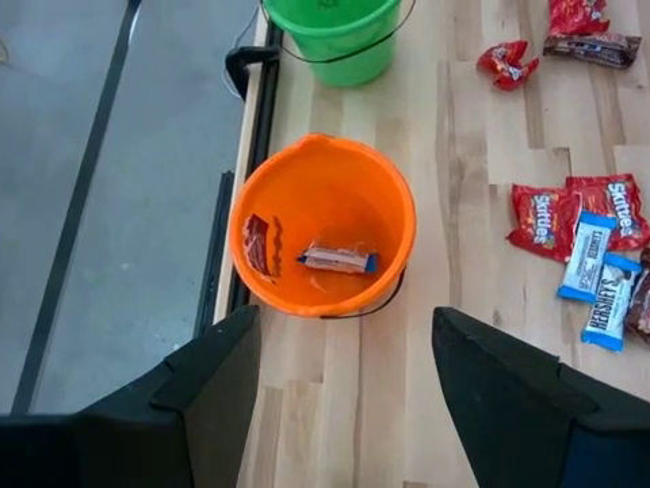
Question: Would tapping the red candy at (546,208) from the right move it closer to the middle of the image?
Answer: yes

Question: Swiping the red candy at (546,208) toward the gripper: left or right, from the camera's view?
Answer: left

